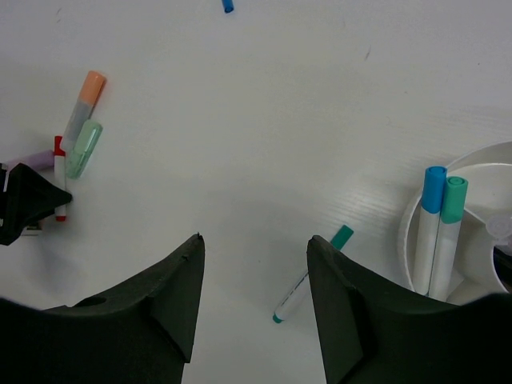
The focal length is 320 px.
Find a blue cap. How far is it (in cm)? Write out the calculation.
Location: (434, 174)
Edges: (429, 212), (437, 165)
Size in pixels = √((437 - 429)² + (212 - 165)²) = 48 px
Physical size ≈ 3.1 cm
Distance from the camera = focal length × physical size / size in pixels = 320 × 3.1 / 48 = 20.7 cm
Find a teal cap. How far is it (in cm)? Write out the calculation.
Location: (456, 186)
Edges: (443, 199), (464, 202)
Size in pixels = √((464 - 443)² + (202 - 199)²) = 21 px
Physical size ≈ 1.3 cm
Distance from the camera = focal length × physical size / size in pixels = 320 × 1.3 / 21 = 19.8 cm
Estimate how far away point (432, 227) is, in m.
0.213
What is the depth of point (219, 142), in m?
0.369
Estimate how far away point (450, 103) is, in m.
0.294
